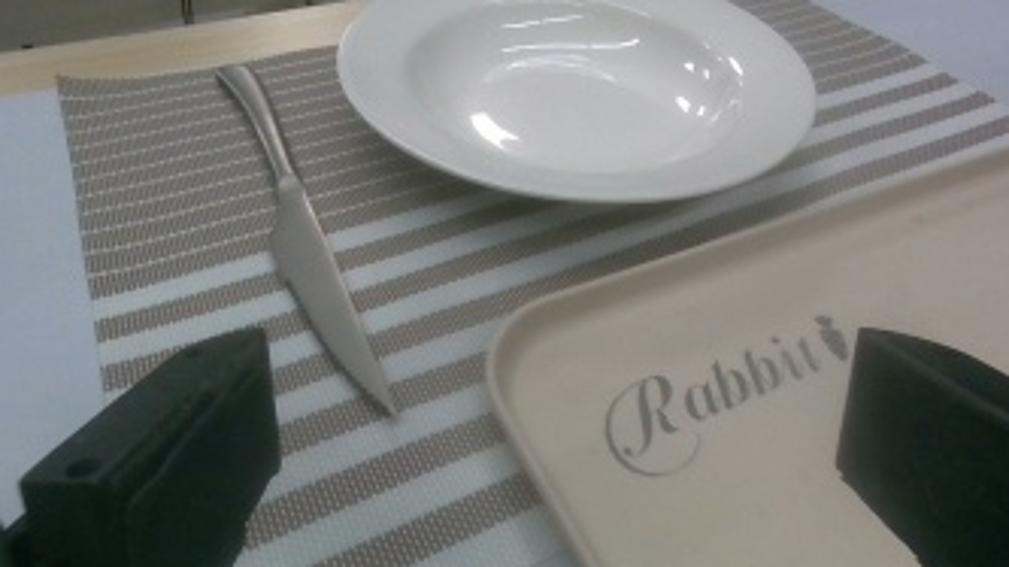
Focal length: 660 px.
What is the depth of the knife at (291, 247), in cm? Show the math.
Actual span ≈ 1.9 cm
Opposite edges: (274, 255), (321, 235)
Span in pixels = √((321 - 274)² + (255 - 235)²) = 51 px
Distance from the camera = focal length × actual span / span in pixels = 660 × 1.9 / 51 = 24.6 cm
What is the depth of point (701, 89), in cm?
31.2
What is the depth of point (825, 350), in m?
0.224
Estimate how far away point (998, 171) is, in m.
0.300
